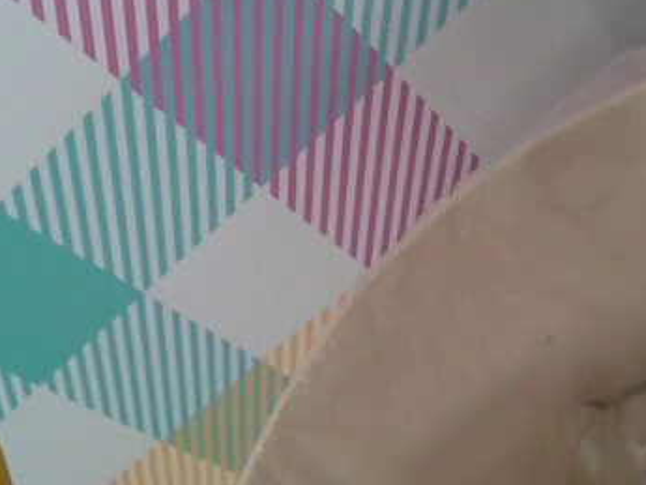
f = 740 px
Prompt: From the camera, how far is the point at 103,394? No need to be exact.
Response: 17 in

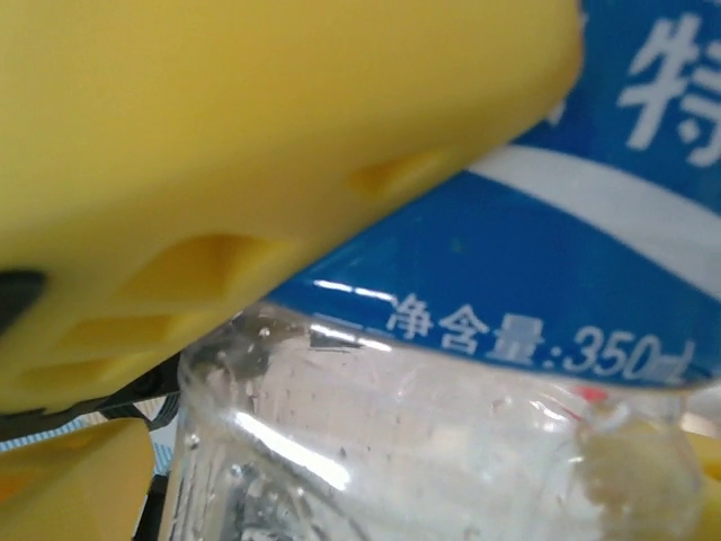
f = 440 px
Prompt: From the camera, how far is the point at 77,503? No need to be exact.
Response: 3 in

